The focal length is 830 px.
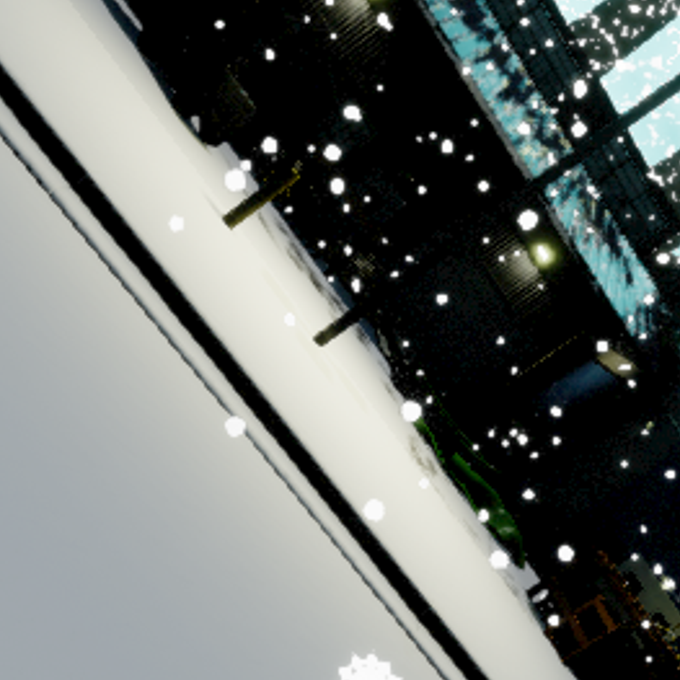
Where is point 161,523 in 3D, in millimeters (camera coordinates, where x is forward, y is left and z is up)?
(4681, 996, -1066)

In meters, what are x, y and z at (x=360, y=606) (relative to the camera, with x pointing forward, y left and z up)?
(6.84, -0.19, -2.30)

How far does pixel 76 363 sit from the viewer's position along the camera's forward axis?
514 cm

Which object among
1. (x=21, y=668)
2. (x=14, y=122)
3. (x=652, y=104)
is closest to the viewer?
(x=21, y=668)

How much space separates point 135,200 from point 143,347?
2.11 m

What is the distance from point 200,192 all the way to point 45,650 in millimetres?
8890

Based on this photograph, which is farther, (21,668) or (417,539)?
(417,539)

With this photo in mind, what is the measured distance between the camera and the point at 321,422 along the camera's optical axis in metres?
8.85

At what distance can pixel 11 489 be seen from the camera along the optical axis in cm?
366

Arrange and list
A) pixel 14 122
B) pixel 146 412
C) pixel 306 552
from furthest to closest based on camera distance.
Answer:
pixel 14 122 → pixel 306 552 → pixel 146 412

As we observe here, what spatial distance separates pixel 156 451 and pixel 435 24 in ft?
55.8

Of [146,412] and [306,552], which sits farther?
[306,552]

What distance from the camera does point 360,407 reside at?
11.9 m

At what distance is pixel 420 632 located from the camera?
7675 mm

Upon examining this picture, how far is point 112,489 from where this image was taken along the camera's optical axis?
4441 mm

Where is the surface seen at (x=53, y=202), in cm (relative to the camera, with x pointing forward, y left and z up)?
(678, 220, 101)

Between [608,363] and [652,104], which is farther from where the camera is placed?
[608,363]

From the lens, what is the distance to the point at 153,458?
204 inches

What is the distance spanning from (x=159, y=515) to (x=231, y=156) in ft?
51.2

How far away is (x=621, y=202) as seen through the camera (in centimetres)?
2982

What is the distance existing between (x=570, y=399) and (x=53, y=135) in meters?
21.2

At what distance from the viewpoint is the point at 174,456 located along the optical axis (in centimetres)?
550

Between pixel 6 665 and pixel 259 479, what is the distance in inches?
151
